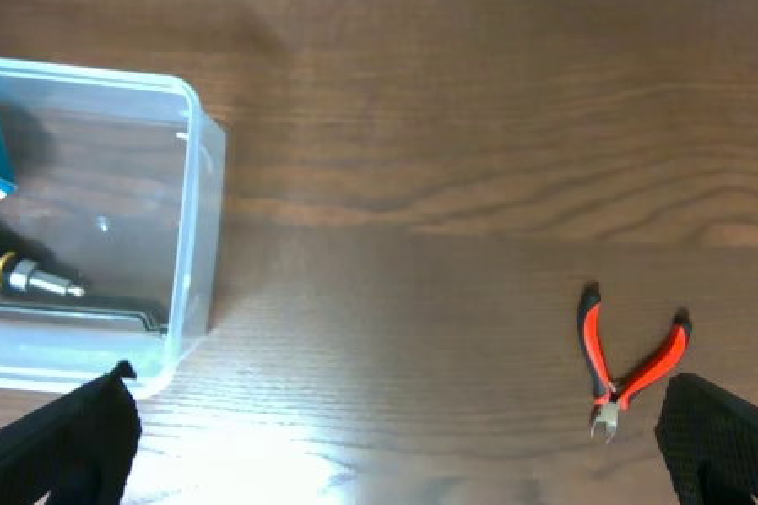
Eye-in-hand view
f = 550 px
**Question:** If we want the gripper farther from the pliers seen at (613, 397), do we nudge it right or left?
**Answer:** Left.

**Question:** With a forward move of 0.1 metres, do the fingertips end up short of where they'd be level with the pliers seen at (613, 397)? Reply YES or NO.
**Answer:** YES.

